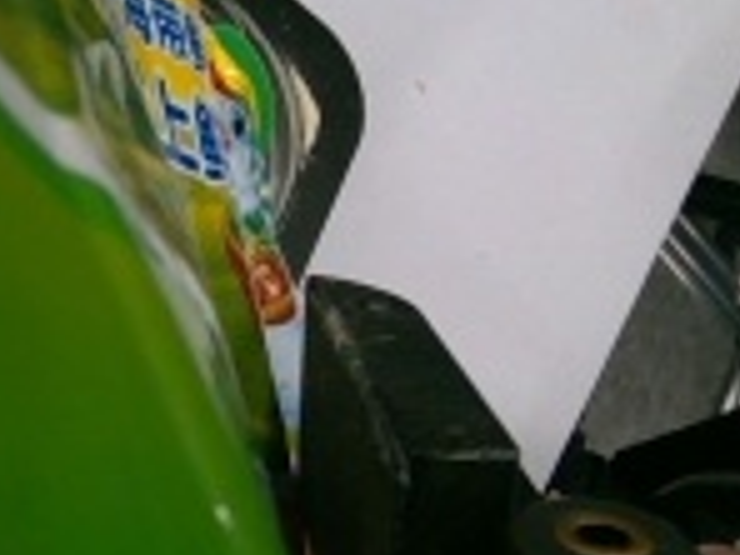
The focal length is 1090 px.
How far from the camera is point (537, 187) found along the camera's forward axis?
0.357 m

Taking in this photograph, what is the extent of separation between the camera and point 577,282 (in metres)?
0.360

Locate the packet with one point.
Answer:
(127,507)

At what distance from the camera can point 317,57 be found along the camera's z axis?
0.198 m

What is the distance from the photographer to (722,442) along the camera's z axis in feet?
1.714

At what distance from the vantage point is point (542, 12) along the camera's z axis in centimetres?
37.6

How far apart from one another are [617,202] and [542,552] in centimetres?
31.5

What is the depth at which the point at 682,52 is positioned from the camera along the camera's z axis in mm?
418

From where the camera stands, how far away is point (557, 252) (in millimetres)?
357

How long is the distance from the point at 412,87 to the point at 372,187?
0.037 m

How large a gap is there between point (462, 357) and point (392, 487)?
24.7 centimetres

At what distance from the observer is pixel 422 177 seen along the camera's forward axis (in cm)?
32.7

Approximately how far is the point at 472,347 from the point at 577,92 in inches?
4.02

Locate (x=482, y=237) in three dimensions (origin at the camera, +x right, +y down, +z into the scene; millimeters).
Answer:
(31, -11, 338)

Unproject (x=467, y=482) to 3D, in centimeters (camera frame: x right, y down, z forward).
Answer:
(0.6, 1.4, 7.7)
